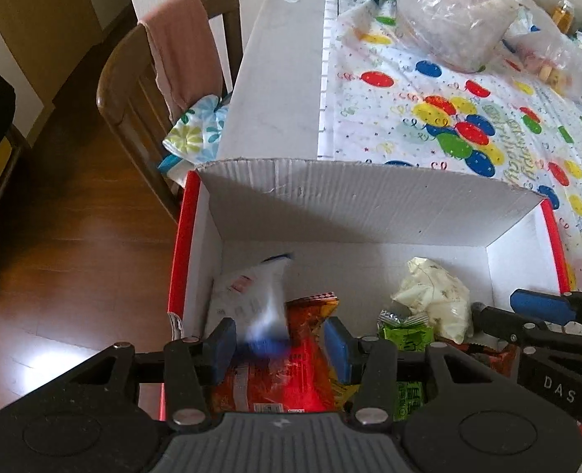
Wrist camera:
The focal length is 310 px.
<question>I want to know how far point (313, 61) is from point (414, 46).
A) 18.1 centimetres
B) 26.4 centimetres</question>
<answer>A</answer>
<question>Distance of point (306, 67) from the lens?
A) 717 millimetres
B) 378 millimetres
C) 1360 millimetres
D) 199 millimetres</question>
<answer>B</answer>
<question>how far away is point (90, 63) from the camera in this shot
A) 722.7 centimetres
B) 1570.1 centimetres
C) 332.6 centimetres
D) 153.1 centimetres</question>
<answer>D</answer>
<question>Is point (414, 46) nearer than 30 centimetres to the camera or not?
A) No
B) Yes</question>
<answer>A</answer>
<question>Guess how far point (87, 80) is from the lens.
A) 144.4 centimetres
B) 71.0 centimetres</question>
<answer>A</answer>
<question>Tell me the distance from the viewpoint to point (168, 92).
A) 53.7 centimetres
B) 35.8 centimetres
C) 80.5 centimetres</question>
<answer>A</answer>
